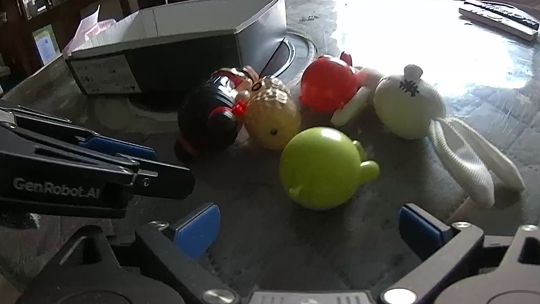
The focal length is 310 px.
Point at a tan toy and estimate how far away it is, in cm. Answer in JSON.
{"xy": [274, 114], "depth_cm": 21.8}
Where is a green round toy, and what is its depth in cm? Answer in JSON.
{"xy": [319, 169], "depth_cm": 16.7}
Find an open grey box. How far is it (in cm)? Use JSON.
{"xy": [176, 43], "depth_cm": 29.2}
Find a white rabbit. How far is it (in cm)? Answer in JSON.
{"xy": [411, 108], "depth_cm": 20.7}
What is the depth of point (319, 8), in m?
0.565
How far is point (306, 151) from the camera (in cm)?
17.1
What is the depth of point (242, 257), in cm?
16.9
